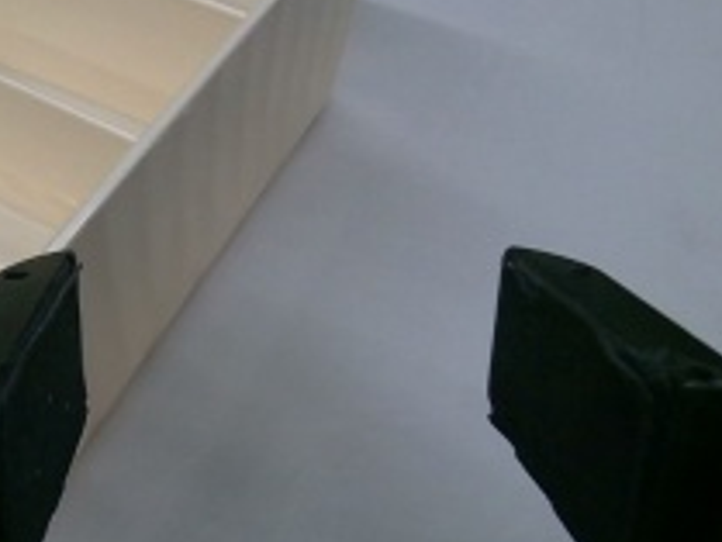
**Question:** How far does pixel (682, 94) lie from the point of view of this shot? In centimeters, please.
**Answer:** 30.8

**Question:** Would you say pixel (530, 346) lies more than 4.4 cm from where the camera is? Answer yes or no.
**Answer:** yes

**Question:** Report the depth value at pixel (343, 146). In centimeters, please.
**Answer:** 26.5

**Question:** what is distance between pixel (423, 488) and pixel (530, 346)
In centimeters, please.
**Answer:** 12.0

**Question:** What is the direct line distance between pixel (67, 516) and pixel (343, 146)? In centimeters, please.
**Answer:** 15.1

